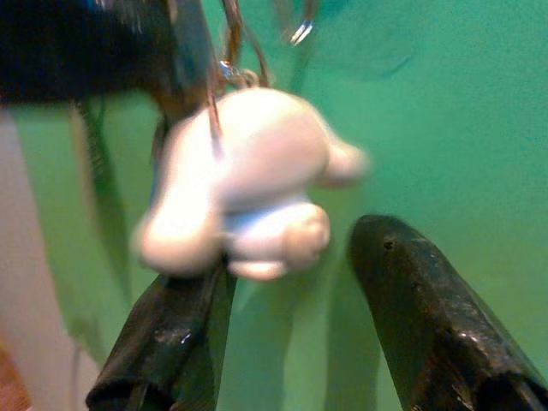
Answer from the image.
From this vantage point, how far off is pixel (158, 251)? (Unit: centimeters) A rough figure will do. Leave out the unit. 6
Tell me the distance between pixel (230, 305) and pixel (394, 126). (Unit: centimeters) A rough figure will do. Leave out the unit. 7
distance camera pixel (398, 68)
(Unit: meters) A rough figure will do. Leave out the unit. 0.09
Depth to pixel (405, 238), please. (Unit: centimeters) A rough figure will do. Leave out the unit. 8
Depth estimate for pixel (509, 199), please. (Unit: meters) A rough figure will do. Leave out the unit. 0.09
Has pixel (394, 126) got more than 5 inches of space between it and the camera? no
